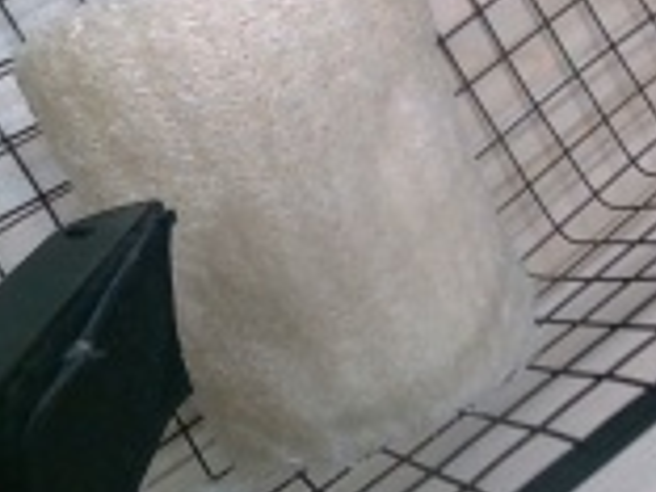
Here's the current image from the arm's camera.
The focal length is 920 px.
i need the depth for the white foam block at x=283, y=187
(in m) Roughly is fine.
Looks like 0.13 metres.

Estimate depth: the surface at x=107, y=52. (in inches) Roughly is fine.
5 inches, roughly.

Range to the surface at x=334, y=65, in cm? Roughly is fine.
Roughly 13 centimetres.

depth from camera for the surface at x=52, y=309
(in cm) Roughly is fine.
The surface at x=52, y=309 sits about 8 centimetres away.

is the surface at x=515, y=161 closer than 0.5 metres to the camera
Yes

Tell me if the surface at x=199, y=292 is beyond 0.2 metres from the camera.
No

